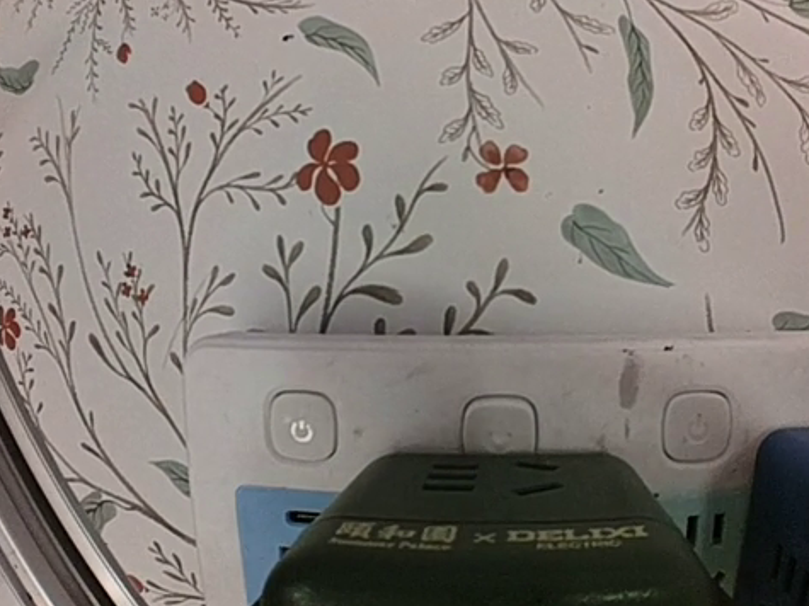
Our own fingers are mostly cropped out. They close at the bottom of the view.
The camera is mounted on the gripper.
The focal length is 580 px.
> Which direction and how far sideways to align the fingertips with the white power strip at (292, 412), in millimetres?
41 left
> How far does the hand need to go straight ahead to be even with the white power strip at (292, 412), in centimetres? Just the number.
3.2
